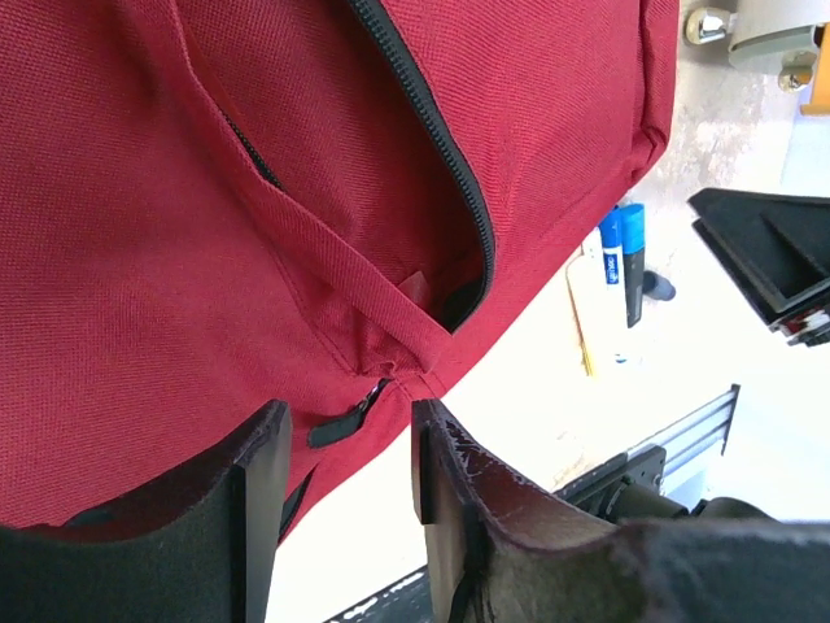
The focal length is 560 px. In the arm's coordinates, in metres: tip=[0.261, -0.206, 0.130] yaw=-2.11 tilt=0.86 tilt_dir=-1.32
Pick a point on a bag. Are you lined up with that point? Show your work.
Bag: pixel (197, 208)
Where the gripper would land if lowered vertically: (238, 346)
Offset right in the picture ~ -0.012 m
Offset up in the picture ~ 0.049 m
Picture right, in the arm's axes = (cos(yaw), sin(yaw)) = (cos(-2.11), sin(-2.11)) = (-0.513, -0.858)
Picture up, in the arm's axes = (-sin(yaw), cos(yaw)) = (0.858, -0.513)
Move = offset right * picture right + offset up * picture up = -0.012 * (-0.513, -0.858) + 0.049 * (0.858, -0.513) = (0.048, -0.015) m
New position = tip + move = (0.261, -0.206) + (0.048, -0.015) = (0.309, -0.221) m
Distance to move = sqrt(0.048**2 + (-0.015)**2) = 0.050 m
Lined up (within 0.02 m)? 0.050 >= 0.02, so no
